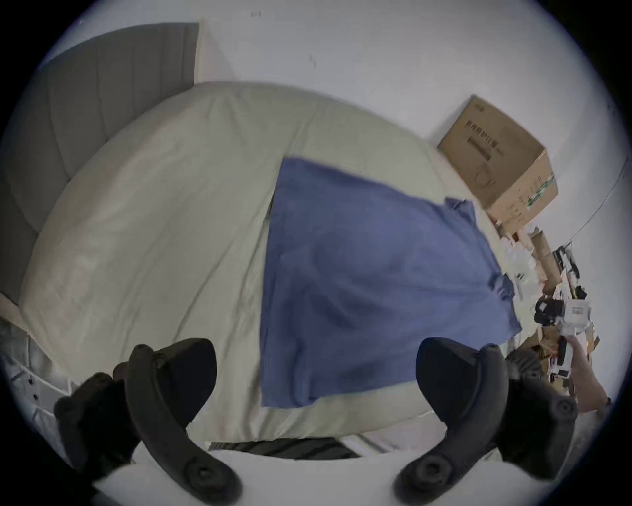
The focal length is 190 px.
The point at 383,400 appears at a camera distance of 17 centimeters.
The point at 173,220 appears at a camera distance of 20 centimeters.
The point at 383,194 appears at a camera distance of 35 centimeters.
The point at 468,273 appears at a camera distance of 32 centimeters.
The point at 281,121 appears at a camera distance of 40 centimeters.
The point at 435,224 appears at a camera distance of 36 centimeters.
